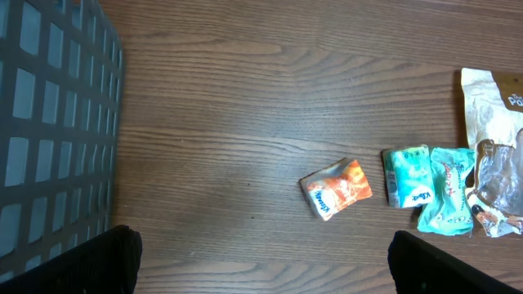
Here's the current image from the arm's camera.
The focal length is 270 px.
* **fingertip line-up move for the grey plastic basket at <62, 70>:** 13.5 cm to the left, then 4.1 cm up
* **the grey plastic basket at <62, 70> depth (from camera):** 17.8 cm
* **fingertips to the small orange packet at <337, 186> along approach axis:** 19.3 cm
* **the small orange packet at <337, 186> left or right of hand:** right
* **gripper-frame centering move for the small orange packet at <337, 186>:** 8.9 cm to the right, then 10.9 cm down
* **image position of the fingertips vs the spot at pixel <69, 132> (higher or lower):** lower
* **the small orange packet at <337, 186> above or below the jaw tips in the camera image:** above
